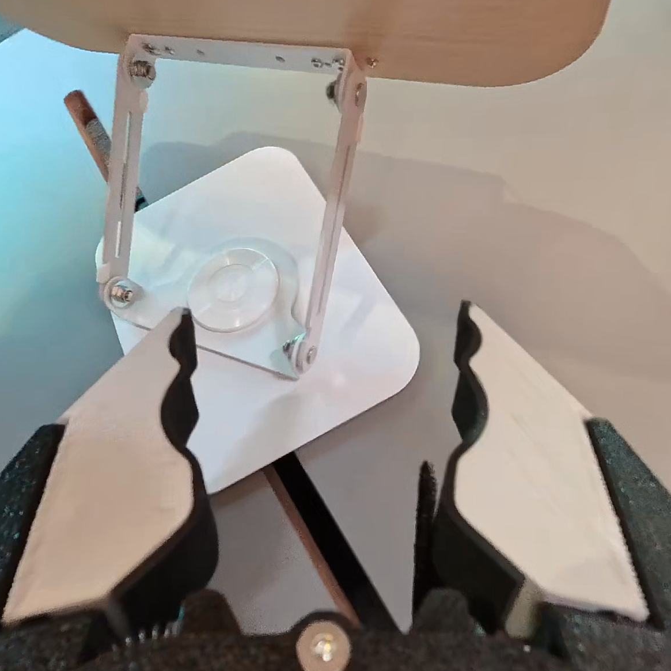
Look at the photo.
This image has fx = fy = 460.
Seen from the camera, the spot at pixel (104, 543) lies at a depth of 65 millimeters.
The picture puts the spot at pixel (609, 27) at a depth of 353 millimeters.
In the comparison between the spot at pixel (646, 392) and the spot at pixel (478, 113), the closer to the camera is the spot at pixel (646, 392).
